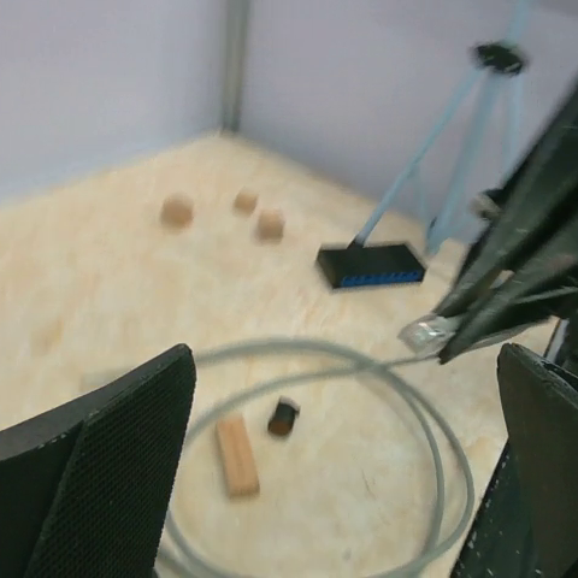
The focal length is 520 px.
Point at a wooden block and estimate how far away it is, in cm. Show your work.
Position in the image: (234, 440)
Endpoints: (229, 416), (245, 497)
Size in the image = sqrt((245 - 229)**2 + (497 - 416)**2) = 83 px
Real size ~ 7.7 cm
Distance from the camera = focal length * real size / size in the image = 520 * 7.7 / 83 = 48.2 cm
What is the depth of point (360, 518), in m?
0.452
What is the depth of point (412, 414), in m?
0.554
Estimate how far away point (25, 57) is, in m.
0.670
